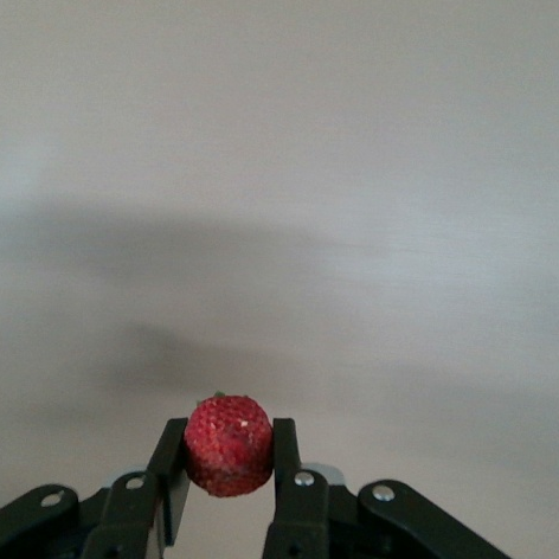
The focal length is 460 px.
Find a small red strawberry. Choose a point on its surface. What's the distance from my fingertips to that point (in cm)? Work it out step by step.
Where the fingertips would meet: at (231, 443), depth ≈ 16.4 cm
Small red strawberry: at (227, 434), depth ≈ 14.2 cm
Forward = object depth − fingertip depth = 14.2 − 16.4 = -2.2 cm
Right of the fingertips ≈ 0.0 cm
Down from the fingertips ≈ -1.1 cm
Straight-line distance = √(forward² + right² + down²) = √((-2.2)² + 0.0² + (-1.1)²) = 2.5 cm
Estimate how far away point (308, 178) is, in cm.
26.1
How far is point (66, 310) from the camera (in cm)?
27.0
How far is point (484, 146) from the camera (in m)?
0.258
